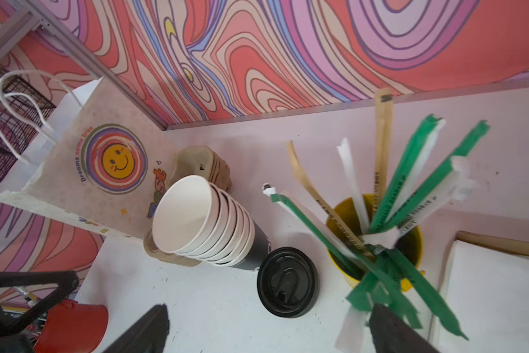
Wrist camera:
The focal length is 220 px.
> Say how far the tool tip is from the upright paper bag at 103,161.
Approximately 41.0 cm
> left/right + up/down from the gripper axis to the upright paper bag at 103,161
28.7 cm to the left / 3.2 cm down
